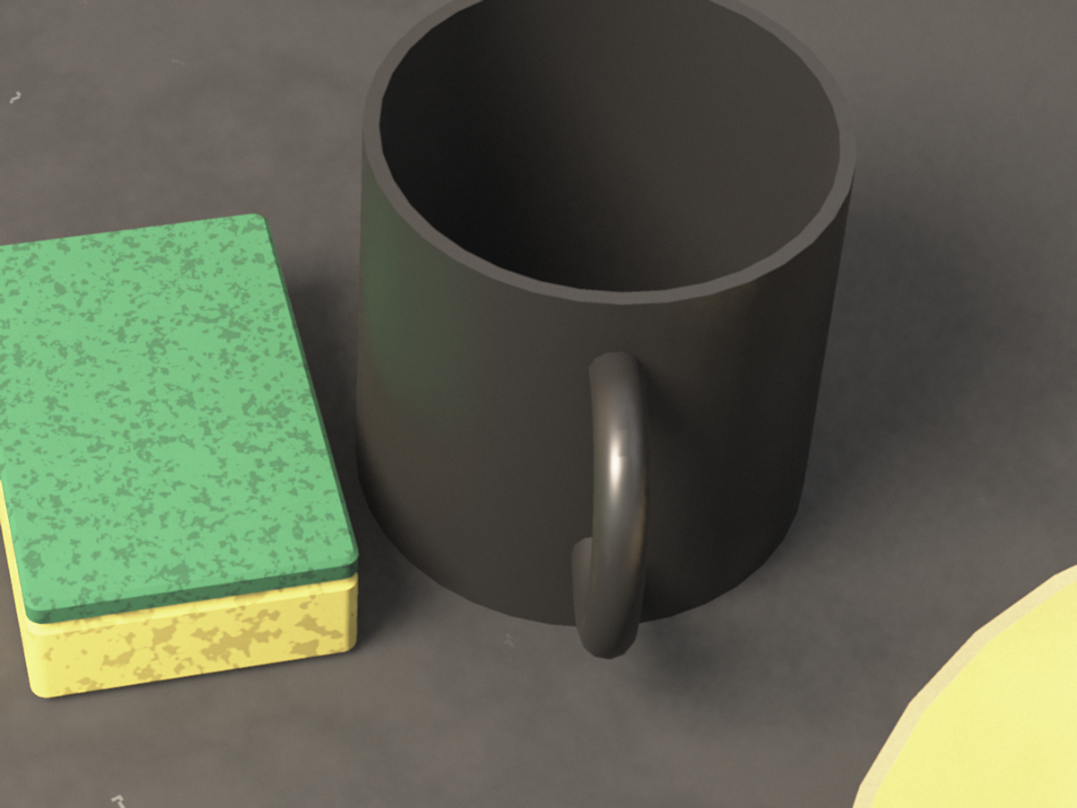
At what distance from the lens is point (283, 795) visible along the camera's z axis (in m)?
0.638

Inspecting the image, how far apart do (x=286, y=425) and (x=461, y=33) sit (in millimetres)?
82

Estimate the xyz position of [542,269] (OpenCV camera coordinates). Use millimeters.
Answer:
(1, -28, 721)

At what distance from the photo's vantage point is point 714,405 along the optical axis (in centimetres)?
63.1

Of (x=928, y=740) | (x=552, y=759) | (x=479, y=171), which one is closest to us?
(x=928, y=740)

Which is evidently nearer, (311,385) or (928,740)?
(928,740)

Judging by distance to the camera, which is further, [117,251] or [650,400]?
[117,251]

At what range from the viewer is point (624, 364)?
61.1 cm

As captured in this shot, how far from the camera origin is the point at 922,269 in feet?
2.436

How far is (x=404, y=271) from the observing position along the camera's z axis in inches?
24.64

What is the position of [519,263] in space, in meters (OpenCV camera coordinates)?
(-0.004, -0.029, 0.718)

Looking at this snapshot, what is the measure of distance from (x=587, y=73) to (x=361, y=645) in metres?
0.121

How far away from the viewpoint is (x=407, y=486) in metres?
0.664

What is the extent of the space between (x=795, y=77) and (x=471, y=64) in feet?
0.207

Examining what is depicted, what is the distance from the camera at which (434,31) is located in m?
0.655

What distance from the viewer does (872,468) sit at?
0.702m

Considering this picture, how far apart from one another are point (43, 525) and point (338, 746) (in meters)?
0.069
